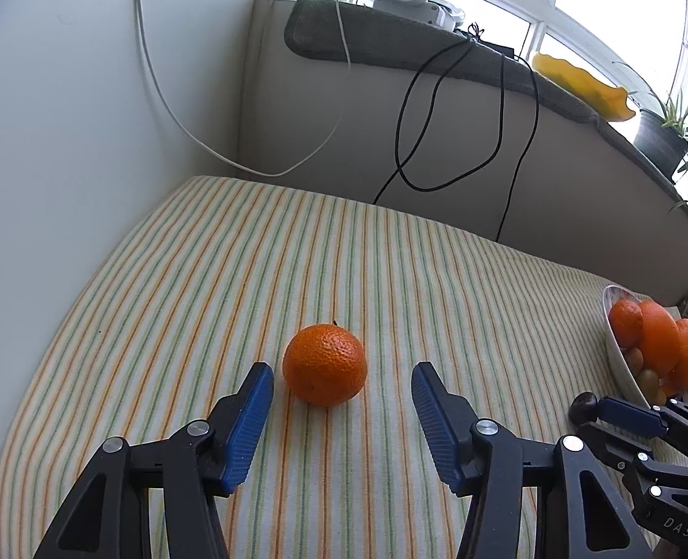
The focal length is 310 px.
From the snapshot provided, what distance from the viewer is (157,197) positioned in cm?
22.0

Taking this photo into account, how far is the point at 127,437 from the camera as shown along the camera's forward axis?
98 millimetres

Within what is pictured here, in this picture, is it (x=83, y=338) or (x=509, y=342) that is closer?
(x=83, y=338)

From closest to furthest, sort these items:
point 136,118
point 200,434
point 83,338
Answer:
point 200,434 → point 83,338 → point 136,118

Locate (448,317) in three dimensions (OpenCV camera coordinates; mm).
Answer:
(69, 25, 194)

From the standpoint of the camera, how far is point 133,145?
0.17 metres

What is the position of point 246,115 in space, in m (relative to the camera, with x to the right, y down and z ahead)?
(-0.129, -0.219, 0.352)

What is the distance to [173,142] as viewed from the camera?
0.22 metres

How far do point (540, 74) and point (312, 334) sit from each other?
43.2cm

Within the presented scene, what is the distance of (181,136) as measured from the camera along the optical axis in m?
0.23

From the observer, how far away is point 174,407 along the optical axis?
117 mm

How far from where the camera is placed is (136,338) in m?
0.14

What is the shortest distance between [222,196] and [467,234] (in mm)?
224

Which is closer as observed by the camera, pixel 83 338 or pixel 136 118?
pixel 83 338

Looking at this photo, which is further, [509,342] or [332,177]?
[332,177]

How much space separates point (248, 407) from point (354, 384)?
0.05 meters

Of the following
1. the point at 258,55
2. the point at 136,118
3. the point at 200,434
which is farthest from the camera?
the point at 258,55

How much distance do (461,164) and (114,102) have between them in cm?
38.7

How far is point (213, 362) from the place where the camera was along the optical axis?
0.14 meters

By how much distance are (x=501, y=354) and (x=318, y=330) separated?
0.13 metres

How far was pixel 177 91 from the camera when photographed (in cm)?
19.4

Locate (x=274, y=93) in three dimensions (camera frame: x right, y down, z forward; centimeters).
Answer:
(-8.8, -23.5, 32.9)

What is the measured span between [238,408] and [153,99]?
0.739 ft
